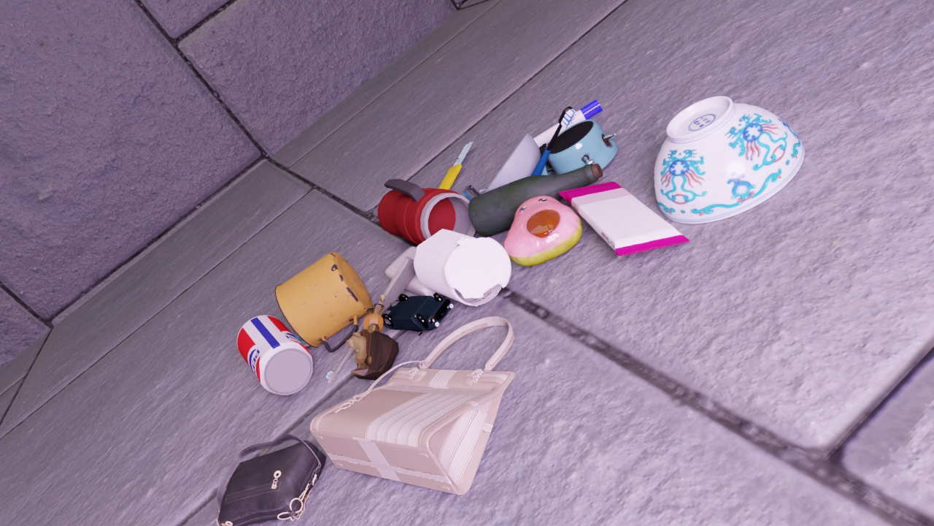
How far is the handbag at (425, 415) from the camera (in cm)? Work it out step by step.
Edge pixels: (320, 448), (512, 326)
Actual size across the view: about 21.7 cm
Size in the image = sqrt((512 - 320)^2 + (448 - 326)^2) = 227 px
Focal length: about 670 px
Depth = focal length * actual size / size in the image = 670 * 21.7 / 227 = 64.0 cm
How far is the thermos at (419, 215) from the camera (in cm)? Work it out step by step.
Edge pixels: (377, 207), (474, 228)
Actual size across the view: about 14.1 cm
Size in the image = sqrt((474 - 377)^2 + (228 - 207)^2) = 99 px
Depth = focal length * actual size / size in the image = 670 * 14.1 / 99 = 95.4 cm
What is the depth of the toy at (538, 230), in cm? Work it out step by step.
Edge pixels: (507, 233), (582, 232)
Actual size across the view: about 8.5 cm
Size in the image = sqrt((582 - 507)^2 + (233 - 232)^2) = 75 px
Depth = focal length * actual size / size in the image = 670 * 8.5 / 75 = 75.9 cm
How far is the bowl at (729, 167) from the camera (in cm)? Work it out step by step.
Edge pixels: (656, 158), (803, 158)
Actual size across the view: about 14.4 cm
Size in the image = 803 - 656 = 147 px
Depth = focal length * actual size / size in the image = 670 * 14.4 / 147 = 65.6 cm
